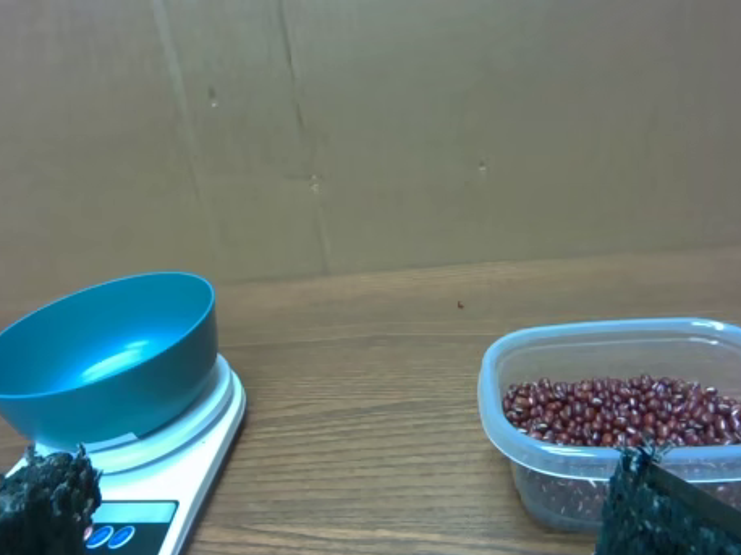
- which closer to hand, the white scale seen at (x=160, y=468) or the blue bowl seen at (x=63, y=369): the white scale
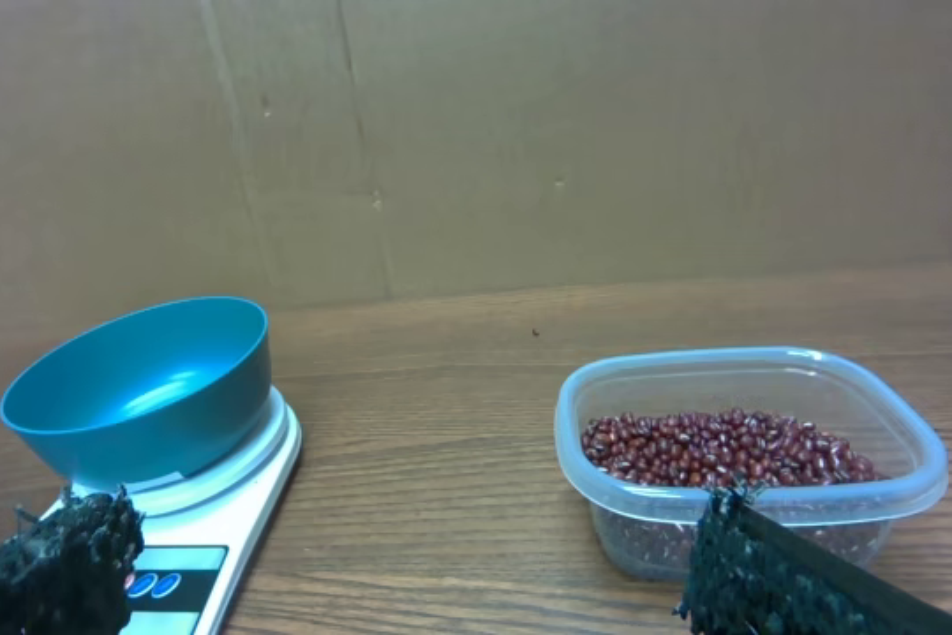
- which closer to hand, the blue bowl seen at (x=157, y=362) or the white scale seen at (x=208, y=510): the white scale
